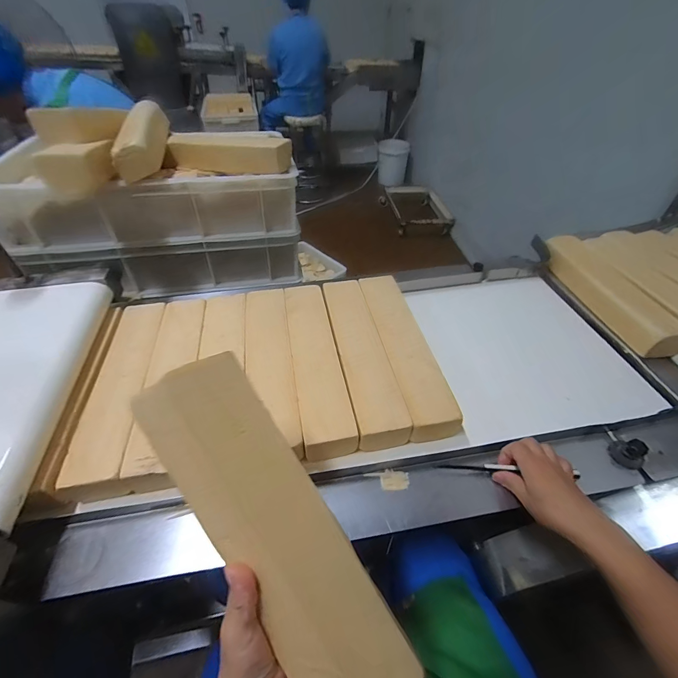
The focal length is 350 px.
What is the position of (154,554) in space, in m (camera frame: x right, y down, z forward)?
(-0.228, 0.267, 0.430)

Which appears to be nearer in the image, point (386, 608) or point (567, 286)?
point (386, 608)

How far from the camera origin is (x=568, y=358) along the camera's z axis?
2.613 feet

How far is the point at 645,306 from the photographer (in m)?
0.678

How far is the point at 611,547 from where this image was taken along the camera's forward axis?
0.362m

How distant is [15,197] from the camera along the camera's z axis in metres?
0.695

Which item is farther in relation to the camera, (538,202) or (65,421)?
(538,202)

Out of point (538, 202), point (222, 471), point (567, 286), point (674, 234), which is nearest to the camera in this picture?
point (222, 471)

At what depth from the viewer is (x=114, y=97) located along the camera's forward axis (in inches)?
52.48

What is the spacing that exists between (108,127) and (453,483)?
94.0 cm

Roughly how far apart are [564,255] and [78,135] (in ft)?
3.462

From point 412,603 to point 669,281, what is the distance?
821mm

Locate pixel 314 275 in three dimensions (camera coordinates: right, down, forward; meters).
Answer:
(-0.130, -0.342, 1.858)

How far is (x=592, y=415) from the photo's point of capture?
764mm

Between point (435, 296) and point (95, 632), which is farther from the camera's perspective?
point (435, 296)

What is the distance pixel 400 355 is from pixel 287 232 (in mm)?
468

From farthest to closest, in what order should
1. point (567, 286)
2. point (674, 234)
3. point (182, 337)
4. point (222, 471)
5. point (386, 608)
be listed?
point (674, 234), point (567, 286), point (182, 337), point (386, 608), point (222, 471)

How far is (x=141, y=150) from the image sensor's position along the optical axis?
0.665m

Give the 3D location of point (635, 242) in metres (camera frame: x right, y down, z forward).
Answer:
(0.714, -0.233, 0.836)

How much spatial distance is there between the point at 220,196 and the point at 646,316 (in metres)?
0.900

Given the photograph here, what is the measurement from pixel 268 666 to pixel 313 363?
0.372m

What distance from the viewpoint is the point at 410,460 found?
1.642 feet

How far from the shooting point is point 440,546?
2.119 ft
